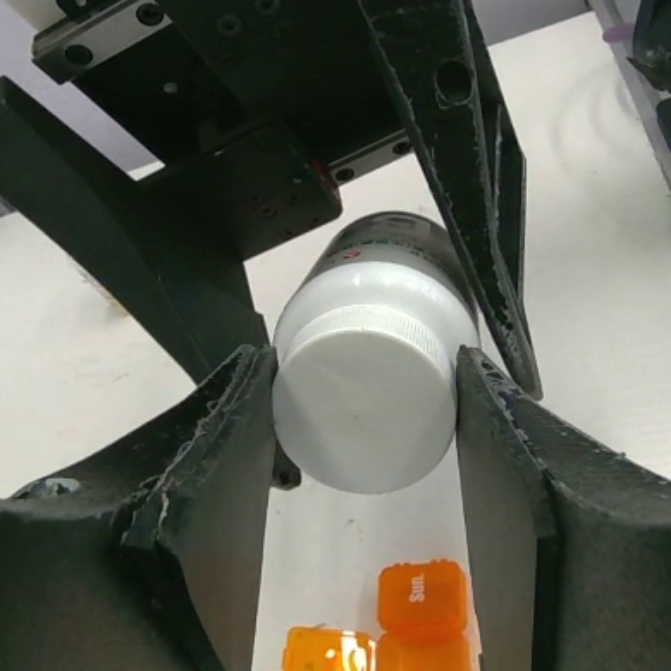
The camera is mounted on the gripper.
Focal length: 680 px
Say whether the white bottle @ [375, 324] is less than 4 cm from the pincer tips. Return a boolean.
True
